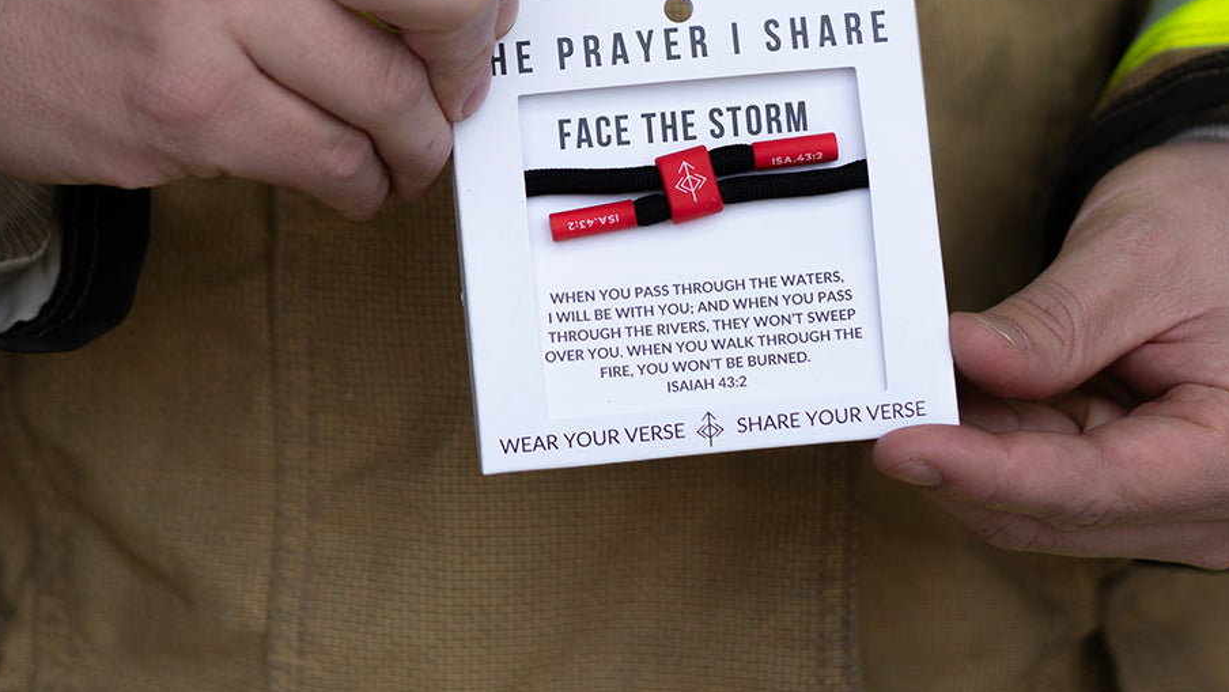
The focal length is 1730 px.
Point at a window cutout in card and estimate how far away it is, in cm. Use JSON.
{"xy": [704, 264], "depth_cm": 35.0}
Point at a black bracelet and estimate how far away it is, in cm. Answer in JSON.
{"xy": [695, 182], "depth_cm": 34.6}
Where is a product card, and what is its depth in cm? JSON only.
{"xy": [704, 220], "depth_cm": 35.1}
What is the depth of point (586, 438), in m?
0.347
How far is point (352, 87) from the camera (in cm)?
31.5
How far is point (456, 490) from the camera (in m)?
0.390
